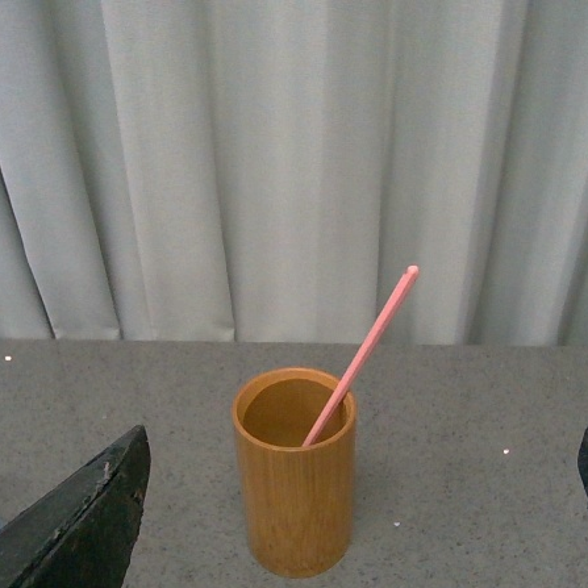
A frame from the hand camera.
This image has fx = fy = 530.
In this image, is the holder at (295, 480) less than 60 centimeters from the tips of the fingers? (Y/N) Y
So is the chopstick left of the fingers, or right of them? right
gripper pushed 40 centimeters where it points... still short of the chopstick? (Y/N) N
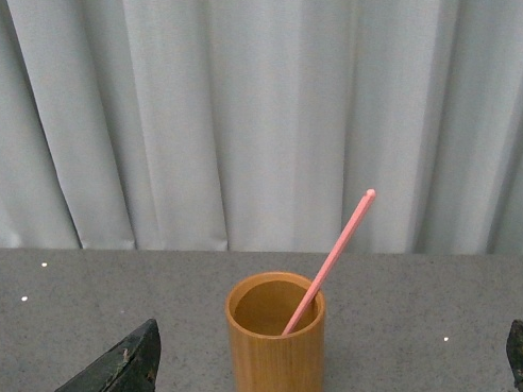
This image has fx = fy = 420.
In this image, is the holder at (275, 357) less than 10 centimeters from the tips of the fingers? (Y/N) N
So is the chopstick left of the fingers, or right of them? right
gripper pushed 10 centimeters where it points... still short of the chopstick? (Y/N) Y
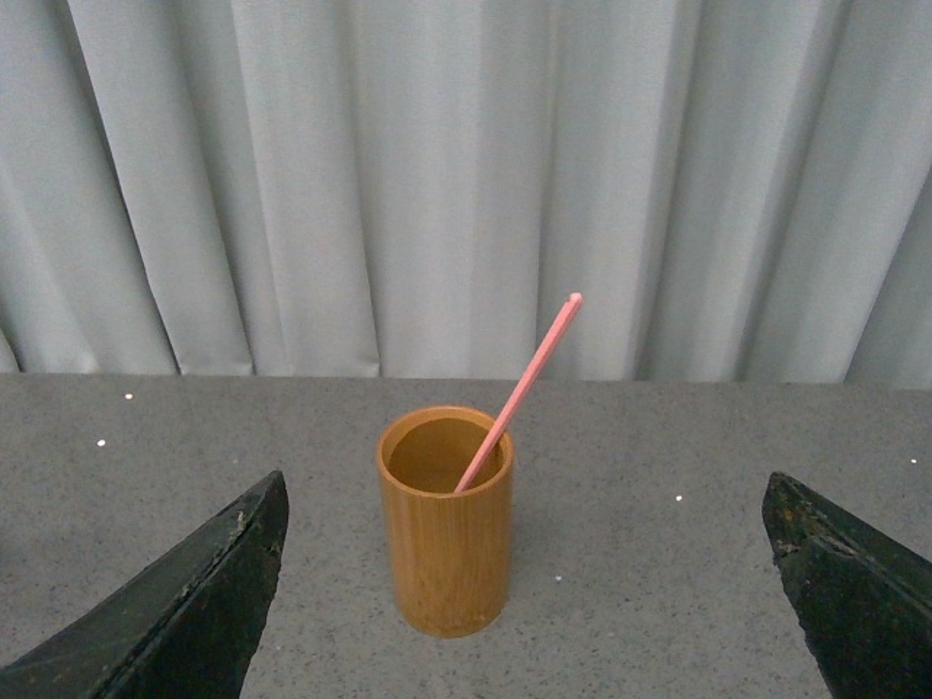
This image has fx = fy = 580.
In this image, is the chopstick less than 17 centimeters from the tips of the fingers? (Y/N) N
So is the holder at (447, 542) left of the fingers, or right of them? left
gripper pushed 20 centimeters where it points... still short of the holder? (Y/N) N
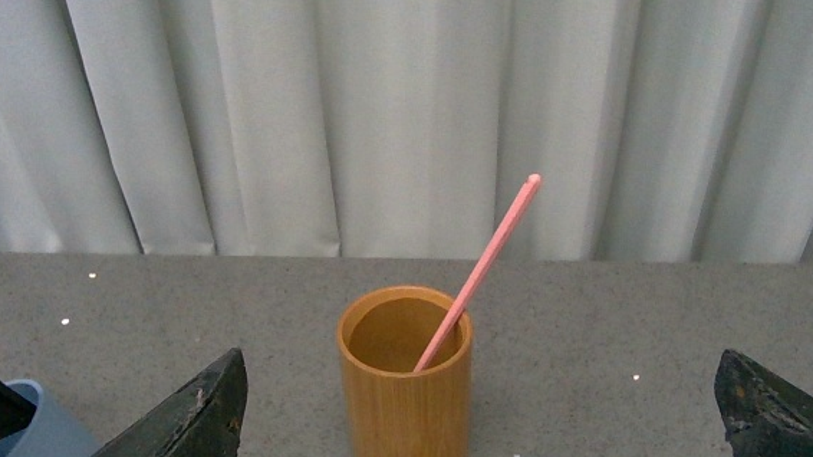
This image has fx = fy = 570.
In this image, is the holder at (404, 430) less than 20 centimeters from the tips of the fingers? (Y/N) N
